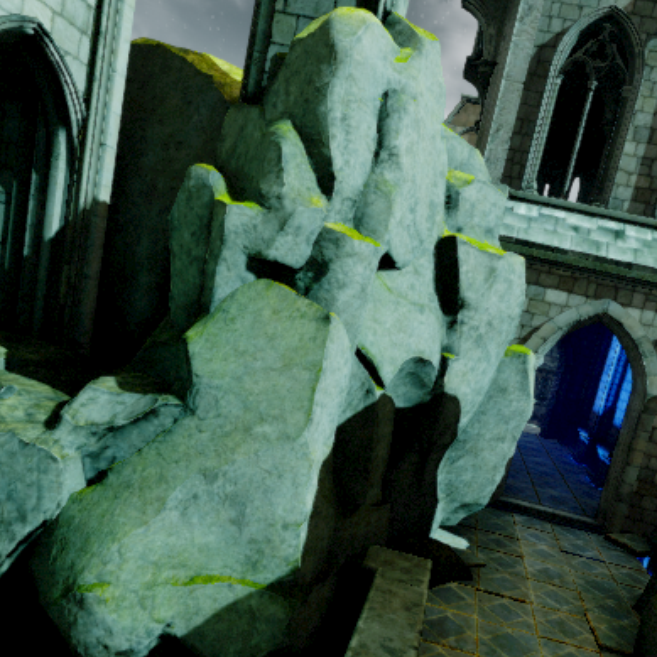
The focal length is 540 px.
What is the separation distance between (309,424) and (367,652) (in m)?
2.55

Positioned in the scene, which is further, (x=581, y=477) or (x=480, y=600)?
(x=581, y=477)

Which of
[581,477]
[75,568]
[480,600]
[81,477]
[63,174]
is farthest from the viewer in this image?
[581,477]

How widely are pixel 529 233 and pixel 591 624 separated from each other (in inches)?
330

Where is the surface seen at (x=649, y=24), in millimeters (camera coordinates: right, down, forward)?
(7411, -6917, 12512)

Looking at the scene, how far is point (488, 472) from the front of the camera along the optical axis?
9.95 m

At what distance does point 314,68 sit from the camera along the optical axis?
284 inches

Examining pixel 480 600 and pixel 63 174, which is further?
pixel 63 174

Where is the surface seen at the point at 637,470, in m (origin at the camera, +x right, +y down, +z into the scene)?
(7.37, 3.36, 11.67)

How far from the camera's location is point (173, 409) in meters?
6.81

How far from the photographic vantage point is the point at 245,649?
224 inches

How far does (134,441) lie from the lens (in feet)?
22.6

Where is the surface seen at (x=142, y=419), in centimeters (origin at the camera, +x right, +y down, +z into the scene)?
(-220, 115, 685)

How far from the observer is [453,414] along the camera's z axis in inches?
349

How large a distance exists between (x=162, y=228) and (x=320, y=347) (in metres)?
4.83

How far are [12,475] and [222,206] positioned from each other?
4.08 metres

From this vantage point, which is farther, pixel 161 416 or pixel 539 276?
pixel 539 276

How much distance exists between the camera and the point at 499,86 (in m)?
13.1

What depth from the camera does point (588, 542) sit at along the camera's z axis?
1110 centimetres

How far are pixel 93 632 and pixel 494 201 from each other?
28.4 ft

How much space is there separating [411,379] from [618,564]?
6464mm

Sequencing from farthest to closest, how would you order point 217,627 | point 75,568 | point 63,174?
point 63,174 → point 75,568 → point 217,627

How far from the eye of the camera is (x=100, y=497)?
6.63 metres
